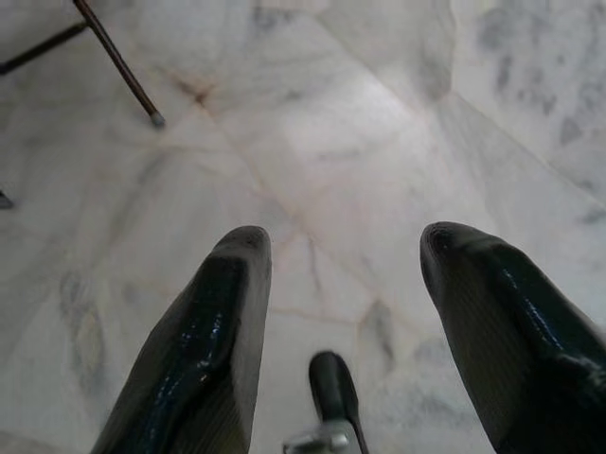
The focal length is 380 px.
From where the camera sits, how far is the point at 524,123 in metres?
0.709

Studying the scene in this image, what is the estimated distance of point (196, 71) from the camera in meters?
0.871

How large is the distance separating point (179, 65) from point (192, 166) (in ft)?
0.817

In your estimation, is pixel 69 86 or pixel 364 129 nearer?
pixel 364 129

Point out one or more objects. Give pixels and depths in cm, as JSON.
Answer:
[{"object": "table leg", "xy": [119, 61], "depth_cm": 78.4}]

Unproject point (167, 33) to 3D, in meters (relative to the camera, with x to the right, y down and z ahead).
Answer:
(-0.311, -0.445, 0.903)

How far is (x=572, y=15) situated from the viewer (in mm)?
762

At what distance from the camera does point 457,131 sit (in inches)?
28.57

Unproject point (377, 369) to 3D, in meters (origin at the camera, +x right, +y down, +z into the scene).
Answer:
(0.129, 0.244, 0.636)

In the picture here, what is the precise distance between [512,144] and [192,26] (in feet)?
2.428

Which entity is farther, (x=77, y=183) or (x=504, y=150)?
(x=77, y=183)

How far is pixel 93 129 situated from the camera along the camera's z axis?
0.886m

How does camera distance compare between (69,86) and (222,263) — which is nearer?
(222,263)

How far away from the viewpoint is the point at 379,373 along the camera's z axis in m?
0.634

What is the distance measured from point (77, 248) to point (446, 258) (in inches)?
36.15

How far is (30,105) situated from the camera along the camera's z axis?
3.050ft

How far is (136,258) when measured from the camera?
81.1 cm

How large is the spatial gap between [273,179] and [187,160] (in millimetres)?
204
